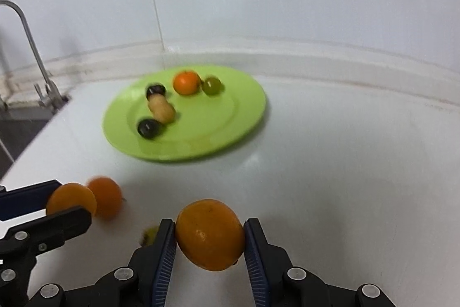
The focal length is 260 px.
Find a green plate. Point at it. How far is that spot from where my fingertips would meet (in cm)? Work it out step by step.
Where the fingertips would meet: pixel (211, 227), depth ≈ 12.9 cm
Green plate: pixel (206, 125), depth ≈ 31.2 cm
Ahead = object depth − fingertip depth = 31.2 − 12.9 = 18.3 cm
Right of the fingertips ≈ -0.4 cm
Down from the fingertips ≈ -7.5 cm
Total distance = √(ahead² + right² + down²) = √(18.3² + (-0.4)² + (-7.5)²) = 19.8 cm
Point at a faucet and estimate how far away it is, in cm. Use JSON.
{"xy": [53, 99], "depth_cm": 42.5}
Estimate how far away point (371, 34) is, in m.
0.311
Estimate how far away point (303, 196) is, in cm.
22.8
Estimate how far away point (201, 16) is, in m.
0.368
